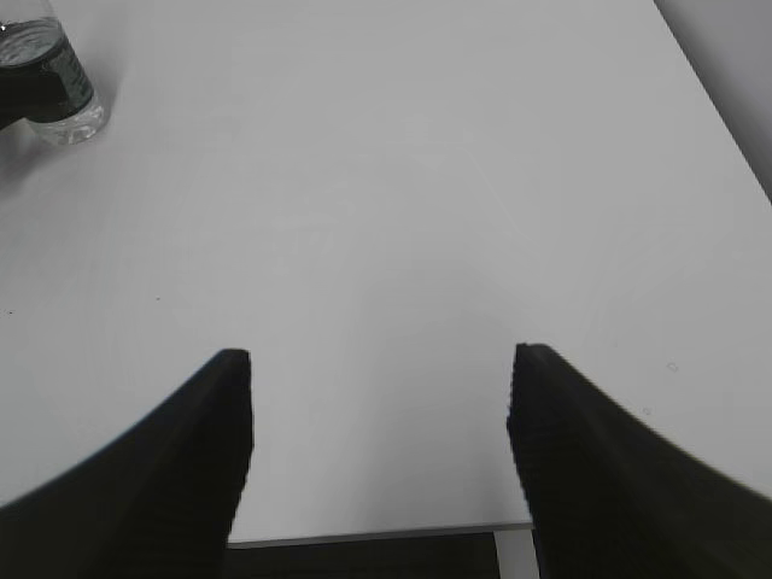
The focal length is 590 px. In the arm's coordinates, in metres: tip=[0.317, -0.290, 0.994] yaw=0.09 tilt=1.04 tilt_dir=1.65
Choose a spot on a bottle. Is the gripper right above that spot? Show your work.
Bottle: pixel (36, 47)
Where the gripper would land: (367, 571)
Error right in the picture ≈ -0.242 m
Error up in the picture ≈ 0.335 m
Picture right, in the arm's axes = (cos(yaw), sin(yaw)) = (cos(0.09), sin(0.09)) = (0.996, 0.090)
Picture up, in the arm's axes = (-sin(yaw), cos(yaw)) = (-0.090, 0.996)
Move = error right · picture right + error up · picture up = -0.242 · (0.996, 0.090) + 0.335 · (-0.090, 0.996) = (-0.271, 0.312) m
Target = tip + move = (0.317, -0.290) + (-0.271, 0.312) = (0.046, 0.022) m
Length of the move = √((-0.271)² + 0.312²) = 0.413 m
Lined up (within 0.02 m)? 0.413 ≥ 0.02, so no
